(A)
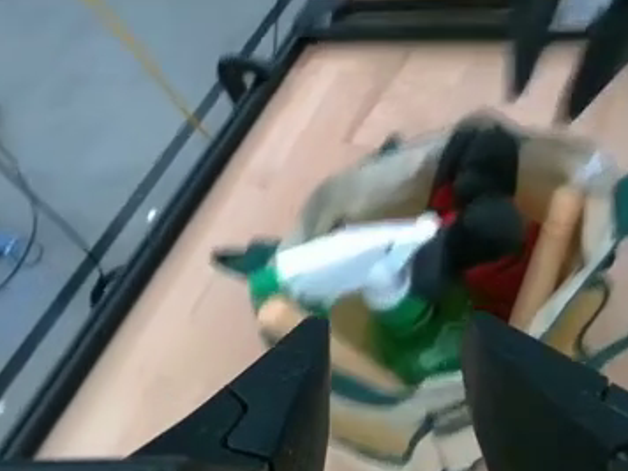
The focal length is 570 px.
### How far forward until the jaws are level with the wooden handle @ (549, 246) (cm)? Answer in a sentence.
Counting only the direction the gripper points, the wooden handle @ (549, 246) is ahead of the jaw tips by 16.6cm.

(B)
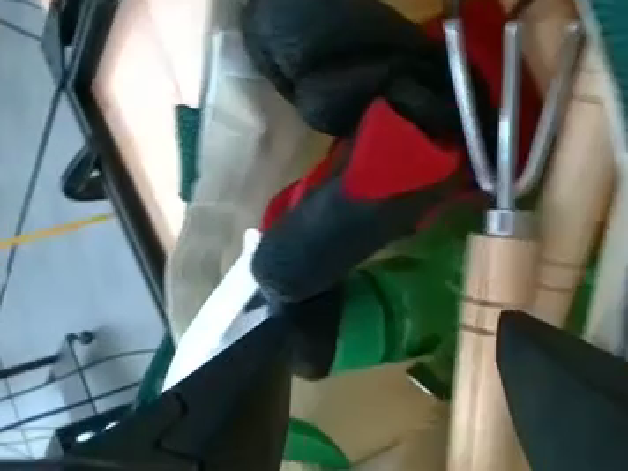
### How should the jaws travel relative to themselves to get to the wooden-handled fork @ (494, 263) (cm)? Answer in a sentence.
Along the gripper's own axes, the wooden-handled fork @ (494, 263) is offset from the fingertips by 2.7cm right, 0.3cm up and 2.7cm forward.

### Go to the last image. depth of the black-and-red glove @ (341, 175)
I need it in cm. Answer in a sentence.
Relative to the camera, the black-and-red glove @ (341, 175) sits at a depth of 12.7cm.

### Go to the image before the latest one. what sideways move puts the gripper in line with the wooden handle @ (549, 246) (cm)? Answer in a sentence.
Seen from the wrist camera, the wooden handle @ (549, 246) is offset from the fingertips by 9.4cm right.

